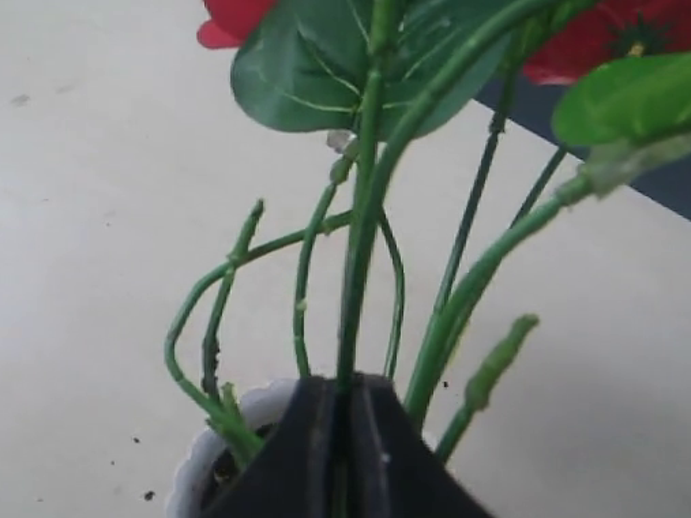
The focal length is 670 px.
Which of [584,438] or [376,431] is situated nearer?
[376,431]

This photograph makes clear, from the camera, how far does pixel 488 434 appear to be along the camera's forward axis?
1.315 feet

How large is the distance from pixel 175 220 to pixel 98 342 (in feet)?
0.29

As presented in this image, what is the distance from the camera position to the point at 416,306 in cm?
43.0

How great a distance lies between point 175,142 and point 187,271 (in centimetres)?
9.7

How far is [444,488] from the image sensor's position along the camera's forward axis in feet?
0.27

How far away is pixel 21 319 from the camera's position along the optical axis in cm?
38.1

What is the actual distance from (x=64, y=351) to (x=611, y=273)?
0.36 meters

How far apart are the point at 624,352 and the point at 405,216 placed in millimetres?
169

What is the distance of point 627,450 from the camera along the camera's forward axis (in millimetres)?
413

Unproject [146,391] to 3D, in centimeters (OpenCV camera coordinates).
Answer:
(-11.0, 7.3, 37.5)

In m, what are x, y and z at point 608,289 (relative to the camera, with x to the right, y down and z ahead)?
(0.181, 0.021, 0.464)

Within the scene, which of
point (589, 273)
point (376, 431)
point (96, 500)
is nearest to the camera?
point (376, 431)

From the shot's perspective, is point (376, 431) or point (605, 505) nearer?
point (376, 431)

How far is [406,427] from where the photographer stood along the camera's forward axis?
9.6cm

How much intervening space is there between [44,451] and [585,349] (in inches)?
12.81

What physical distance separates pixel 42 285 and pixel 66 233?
1.40 inches

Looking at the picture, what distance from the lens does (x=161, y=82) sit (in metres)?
0.47

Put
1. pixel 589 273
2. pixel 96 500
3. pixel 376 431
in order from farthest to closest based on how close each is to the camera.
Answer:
pixel 589 273
pixel 96 500
pixel 376 431

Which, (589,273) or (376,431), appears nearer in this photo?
(376,431)

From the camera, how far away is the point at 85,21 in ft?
1.59

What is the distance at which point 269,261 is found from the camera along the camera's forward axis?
16.73 inches

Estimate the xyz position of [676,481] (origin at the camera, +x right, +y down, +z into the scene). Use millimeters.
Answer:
(199, 133, 409)
